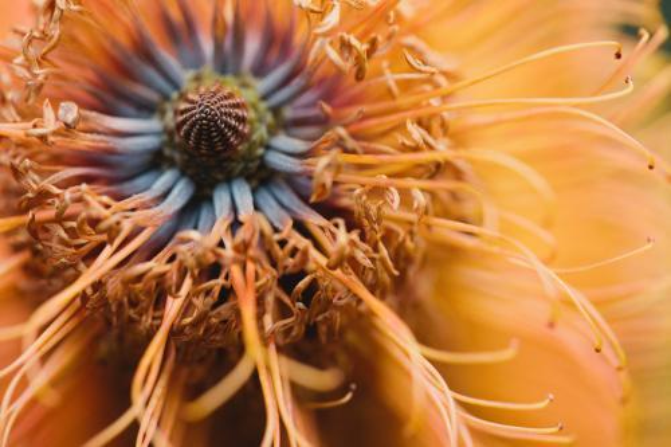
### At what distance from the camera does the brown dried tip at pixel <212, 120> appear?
16.3 cm

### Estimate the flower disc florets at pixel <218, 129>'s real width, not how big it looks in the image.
1.2 cm

